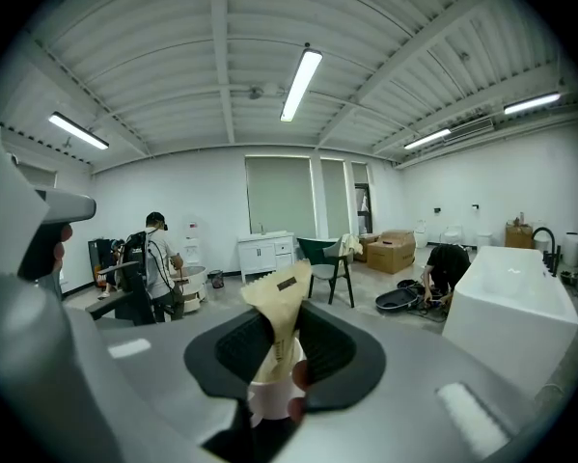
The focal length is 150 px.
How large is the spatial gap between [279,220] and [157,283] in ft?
8.248

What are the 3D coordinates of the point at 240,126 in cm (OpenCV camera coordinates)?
(-90.2, -196.9, 229.9)

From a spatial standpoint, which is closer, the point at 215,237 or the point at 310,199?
the point at 215,237

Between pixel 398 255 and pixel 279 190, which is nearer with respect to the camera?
pixel 398 255

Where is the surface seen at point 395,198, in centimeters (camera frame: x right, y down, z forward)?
(343.9, -106.4, 405.2)

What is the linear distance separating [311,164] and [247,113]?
1.823 m

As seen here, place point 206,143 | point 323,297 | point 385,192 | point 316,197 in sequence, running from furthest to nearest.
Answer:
1. point 385,192
2. point 316,197
3. point 206,143
4. point 323,297

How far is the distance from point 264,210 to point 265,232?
0.474m

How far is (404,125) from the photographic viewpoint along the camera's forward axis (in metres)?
2.166

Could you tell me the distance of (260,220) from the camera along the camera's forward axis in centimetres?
302.0

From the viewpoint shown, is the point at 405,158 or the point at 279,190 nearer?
the point at 279,190

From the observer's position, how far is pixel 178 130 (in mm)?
1919

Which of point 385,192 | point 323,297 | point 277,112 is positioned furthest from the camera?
point 385,192

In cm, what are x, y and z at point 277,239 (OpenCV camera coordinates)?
(-20.5, 14.6, 255.4)

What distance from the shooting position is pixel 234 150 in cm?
274.3

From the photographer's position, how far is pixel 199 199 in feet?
8.447

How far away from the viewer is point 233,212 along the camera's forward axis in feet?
9.190

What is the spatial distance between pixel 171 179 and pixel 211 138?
46.47 inches

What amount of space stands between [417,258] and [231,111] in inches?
179.60

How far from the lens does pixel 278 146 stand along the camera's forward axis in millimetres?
3014

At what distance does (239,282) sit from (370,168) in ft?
14.733

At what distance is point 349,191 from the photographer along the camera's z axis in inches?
141.57

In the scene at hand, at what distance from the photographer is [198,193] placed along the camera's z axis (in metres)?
2.563
